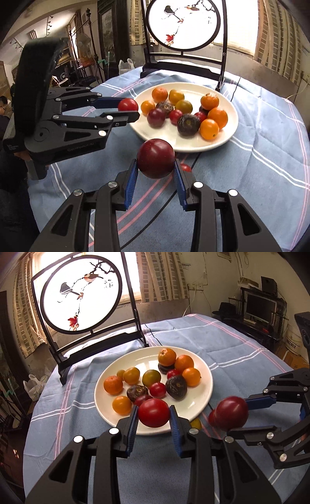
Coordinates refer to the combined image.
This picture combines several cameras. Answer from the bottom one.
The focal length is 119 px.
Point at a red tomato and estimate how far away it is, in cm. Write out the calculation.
Position in the image: (154, 412)
Opposite edges: (138, 413), (169, 413)
Size in pixels = 169 - 138 = 31 px
Real size ≈ 2.9 cm
Distance = focal length * real size / size in pixels = 119 * 2.9 / 31 = 11.1 cm
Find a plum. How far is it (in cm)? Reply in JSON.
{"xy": [230, 413], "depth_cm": 9.6}
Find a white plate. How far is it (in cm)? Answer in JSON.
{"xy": [201, 395], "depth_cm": 20.9}
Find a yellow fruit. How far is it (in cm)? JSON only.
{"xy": [196, 423], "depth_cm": 16.7}
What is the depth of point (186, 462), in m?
0.141
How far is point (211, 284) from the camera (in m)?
0.895
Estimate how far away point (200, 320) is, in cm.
57.4
